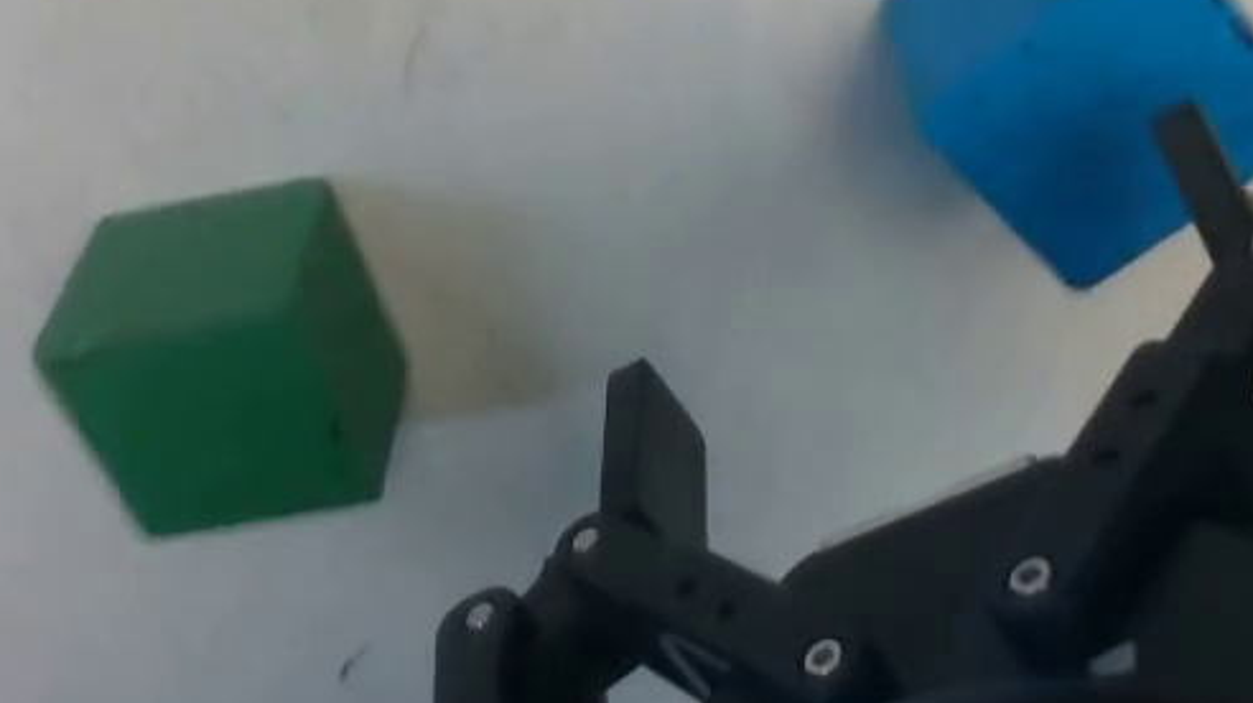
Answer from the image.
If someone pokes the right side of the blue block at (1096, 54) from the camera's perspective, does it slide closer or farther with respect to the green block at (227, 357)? Closer.
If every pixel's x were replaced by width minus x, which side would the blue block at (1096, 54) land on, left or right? Left.
